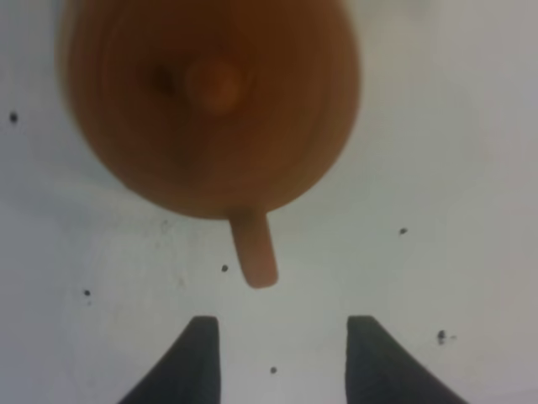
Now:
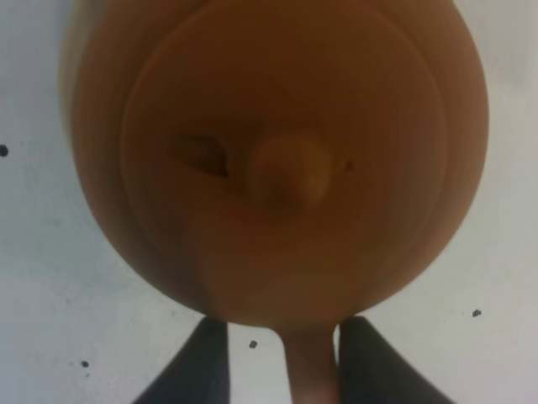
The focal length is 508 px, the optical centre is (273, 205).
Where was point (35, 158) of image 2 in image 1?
[38, 122]
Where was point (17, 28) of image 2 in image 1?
[19, 18]
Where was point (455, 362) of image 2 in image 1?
[392, 278]
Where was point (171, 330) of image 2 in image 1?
[156, 263]
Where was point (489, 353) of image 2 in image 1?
[420, 269]
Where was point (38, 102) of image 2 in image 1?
[38, 76]
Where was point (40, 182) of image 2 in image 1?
[42, 141]
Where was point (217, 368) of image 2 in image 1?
on the gripper
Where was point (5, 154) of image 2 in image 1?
[15, 120]
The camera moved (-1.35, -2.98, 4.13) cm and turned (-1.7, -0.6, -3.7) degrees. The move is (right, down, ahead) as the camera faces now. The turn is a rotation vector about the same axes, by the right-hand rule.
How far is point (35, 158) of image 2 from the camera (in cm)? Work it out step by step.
Same point in image 1: (38, 122)
Lens distortion: small
With the camera's turn undone = (38, 122) rotated by (1.7, 0.6, 3.7) degrees = (49, 92)
Disparity in y = 92 − 158 = -66 px
Pixels from centre = 92 − 205 = -113 px
Depth = (focal length × move down − pixels from centre × move ahead) ÷ disparity = (508 × (-2.98) − (-113) × 4.13) ÷ (-66) = (-1513.84 − (-466.69)) ÷ (-66) = -1047.15 ÷ (-66) = 15.9 cm
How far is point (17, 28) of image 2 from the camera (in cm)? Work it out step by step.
Same point in image 1: (19, 18)
Lens distortion: small
With the camera's turn undone = (19, 18) rotated by (1.7, 0.6, 3.7) degrees = (36, -14)
Disparity in y = -14 − 28 = -42 px
Pixels from centre = -14 − 205 = -219 px
Depth = (focal length × move down − pixels from centre × move ahead) ÷ disparity = (508 × (-2.98) − (-219) × 4.13) ÷ (-42) = (-1513.84 − (-904.47)) ÷ (-42) = -609.37 ÷ (-42) = 14.5 cm
